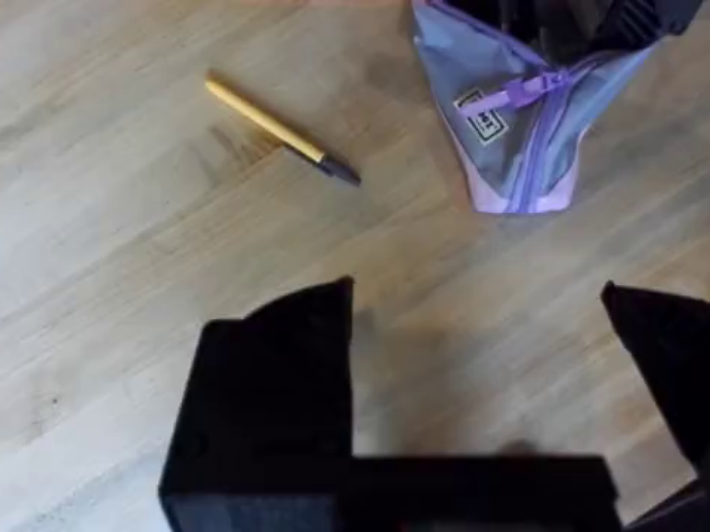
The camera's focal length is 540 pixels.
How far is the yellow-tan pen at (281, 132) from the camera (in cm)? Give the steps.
Physical span ≈ 14.5 cm
Edges: (206, 83), (359, 184)
Apparent span = √((359 - 206)² + (184 - 83)²) = 183 px
Depth = focal length · physical span / apparent span = 540 · 14.5 / 183 = 42.8 cm
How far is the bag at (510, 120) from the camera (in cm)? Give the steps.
Physical span ≈ 11.1 cm
Edges: (490, 212), (527, 44)
Apparent span = √((527 - 490)² + (212 - 44)²) = 172 px
Depth = focal length · physical span / apparent span = 540 · 11.1 / 172 = 34.8 cm
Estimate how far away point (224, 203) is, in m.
0.413
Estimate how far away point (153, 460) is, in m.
0.384
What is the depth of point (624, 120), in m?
0.412
